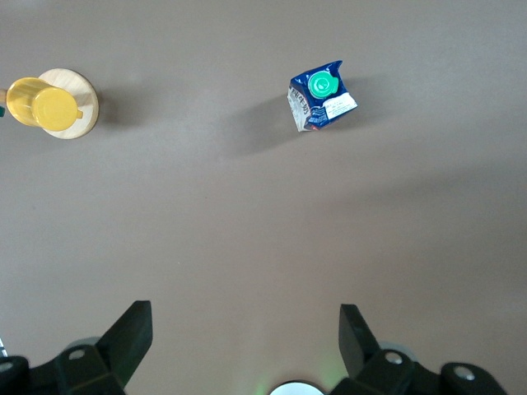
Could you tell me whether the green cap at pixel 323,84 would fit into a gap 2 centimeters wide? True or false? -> False.
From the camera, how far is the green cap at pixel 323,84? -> 0.401 meters.
